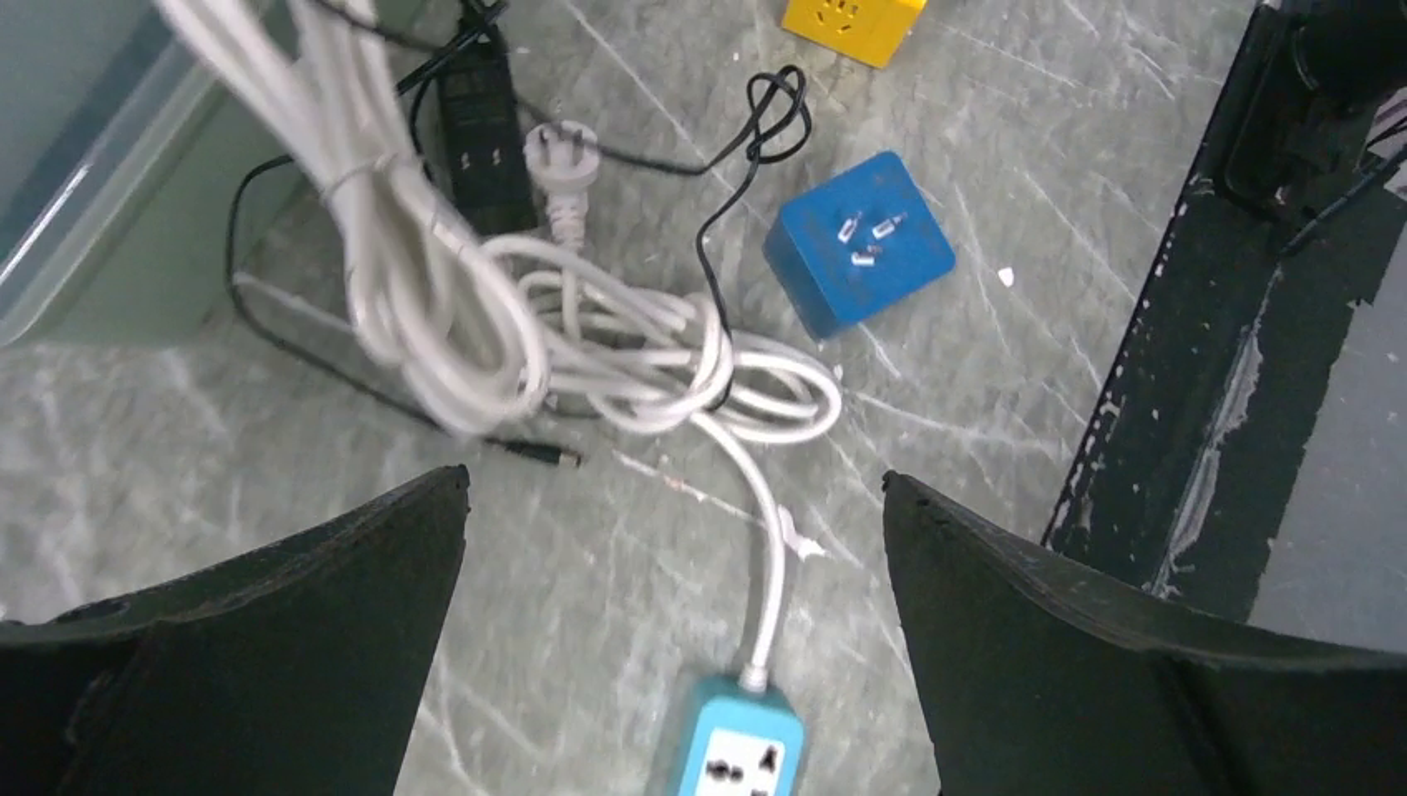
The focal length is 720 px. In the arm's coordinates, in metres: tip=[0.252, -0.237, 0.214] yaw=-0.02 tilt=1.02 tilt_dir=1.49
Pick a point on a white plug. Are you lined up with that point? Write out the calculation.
White plug: at (559, 150)
Spot straight below the gripper: (647, 492)
Error right in the picture ≈ -0.043 m
Error up in the picture ≈ 0.146 m
Picture right, in the arm's axes = (cos(yaw), sin(yaw)) = (cos(-0.02), sin(-0.02)) = (1.000, -0.020)
Picture up, in the arm's axes = (-sin(yaw), cos(yaw)) = (0.020, 1.000)
Move = error right · picture right + error up · picture up = -0.043 · (1.000, -0.020) + 0.146 · (0.020, 1.000) = (-0.040, 0.147) m
Target = tip + move = (0.252, -0.237) + (-0.040, 0.147) = (0.212, -0.090) m
Length of the move = √((-0.040)² + 0.147²) = 0.152 m
Lined up (within 0.02 m)? 0.152 ≥ 0.02, so no
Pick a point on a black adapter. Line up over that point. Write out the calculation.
Black adapter: at (490, 183)
Spot straight below the gripper: (647, 492)
Error right in the picture ≈ -0.073 m
Error up in the picture ≈ 0.132 m
Picture right, in the arm's axes = (cos(yaw), sin(yaw)) = (cos(-0.02), sin(-0.02)) = (1.000, -0.020)
Picture up, in the arm's axes = (-sin(yaw), cos(yaw)) = (0.020, 1.000)
Move = error right · picture right + error up · picture up = -0.073 · (1.000, -0.020) + 0.132 · (0.020, 1.000) = (-0.070, 0.133) m
Target = tip + move = (0.252, -0.237) + (-0.070, 0.133) = (0.182, -0.104) m
Length of the move = √((-0.070)² + 0.133²) = 0.150 m
Lined up to begin with (within 0.02 m)? 0.150 ≥ 0.02, so no
